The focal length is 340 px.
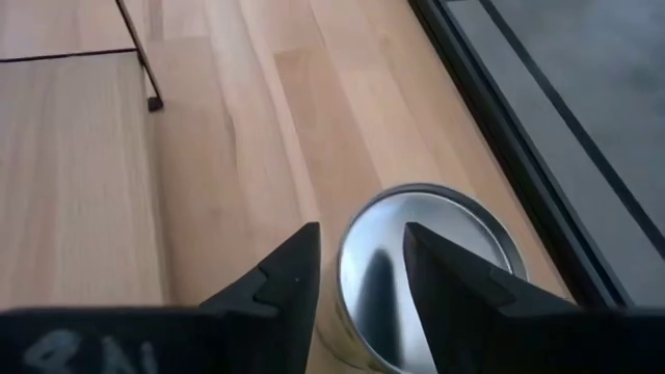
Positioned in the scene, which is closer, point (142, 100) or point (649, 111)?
point (142, 100)

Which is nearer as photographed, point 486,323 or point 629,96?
point 486,323

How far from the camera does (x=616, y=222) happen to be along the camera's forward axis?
1.252m

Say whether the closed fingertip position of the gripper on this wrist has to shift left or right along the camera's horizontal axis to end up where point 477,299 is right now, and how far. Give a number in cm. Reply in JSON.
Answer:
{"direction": "right", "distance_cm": 1.7}

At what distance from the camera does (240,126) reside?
9.61 inches

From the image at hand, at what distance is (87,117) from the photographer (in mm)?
181

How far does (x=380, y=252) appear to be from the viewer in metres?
0.114

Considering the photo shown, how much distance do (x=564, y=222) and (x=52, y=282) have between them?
29.3cm

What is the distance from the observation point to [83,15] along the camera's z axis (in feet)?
0.885

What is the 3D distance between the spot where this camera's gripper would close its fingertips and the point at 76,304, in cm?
12.6

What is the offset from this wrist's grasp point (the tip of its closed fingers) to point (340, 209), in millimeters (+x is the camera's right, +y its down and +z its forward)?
(-4, -3, 117)

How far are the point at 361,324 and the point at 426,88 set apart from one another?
0.234 meters

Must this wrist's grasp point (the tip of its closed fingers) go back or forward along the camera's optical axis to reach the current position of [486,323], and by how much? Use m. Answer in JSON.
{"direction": "back", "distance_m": 0.049}

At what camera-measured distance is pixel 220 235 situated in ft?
0.678

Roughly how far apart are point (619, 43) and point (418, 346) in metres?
2.383

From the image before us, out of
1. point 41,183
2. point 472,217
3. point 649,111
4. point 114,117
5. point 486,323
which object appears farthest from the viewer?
point 649,111

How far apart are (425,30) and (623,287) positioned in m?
0.255

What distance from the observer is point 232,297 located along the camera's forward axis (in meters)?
0.061

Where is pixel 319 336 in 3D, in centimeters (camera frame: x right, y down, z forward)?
(-0.6, 8.4, 18.9)

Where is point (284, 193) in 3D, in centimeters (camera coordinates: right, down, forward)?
(-3.1, 0.5, 22.5)

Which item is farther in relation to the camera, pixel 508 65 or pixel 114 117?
pixel 508 65

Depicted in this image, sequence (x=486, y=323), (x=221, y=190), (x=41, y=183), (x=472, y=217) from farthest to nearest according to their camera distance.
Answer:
1. (x=221, y=190)
2. (x=41, y=183)
3. (x=472, y=217)
4. (x=486, y=323)

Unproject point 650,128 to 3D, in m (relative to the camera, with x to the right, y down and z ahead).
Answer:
(1.439, -0.263, 1.498)

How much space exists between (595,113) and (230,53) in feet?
5.830

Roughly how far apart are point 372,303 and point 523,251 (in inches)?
6.79

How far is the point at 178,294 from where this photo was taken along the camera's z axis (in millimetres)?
188

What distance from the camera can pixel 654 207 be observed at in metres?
1.306
